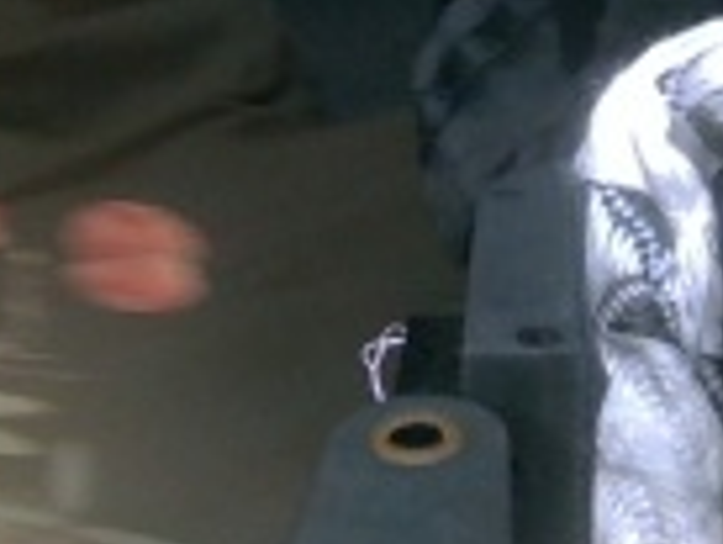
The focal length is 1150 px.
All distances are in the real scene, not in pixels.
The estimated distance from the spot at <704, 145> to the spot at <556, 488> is 3 cm.
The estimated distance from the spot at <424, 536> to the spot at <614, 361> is 3 cm.
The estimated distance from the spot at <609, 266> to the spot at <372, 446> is 3 cm.
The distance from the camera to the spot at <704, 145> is 9 cm.
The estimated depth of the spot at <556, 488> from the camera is 7 cm.
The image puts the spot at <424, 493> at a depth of 7 cm.
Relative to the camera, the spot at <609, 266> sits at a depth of 9 cm.
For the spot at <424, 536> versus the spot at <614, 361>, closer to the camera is the spot at <424, 536>.
